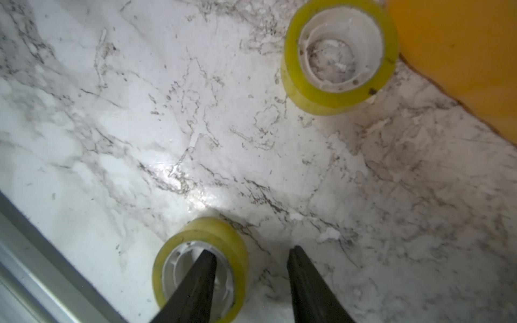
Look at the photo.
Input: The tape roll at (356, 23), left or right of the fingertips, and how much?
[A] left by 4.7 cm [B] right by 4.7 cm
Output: B
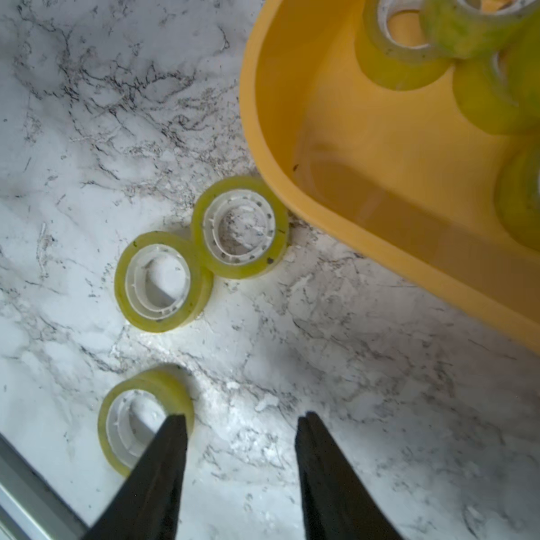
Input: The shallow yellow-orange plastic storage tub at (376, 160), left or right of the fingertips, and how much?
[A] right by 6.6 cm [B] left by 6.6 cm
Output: A
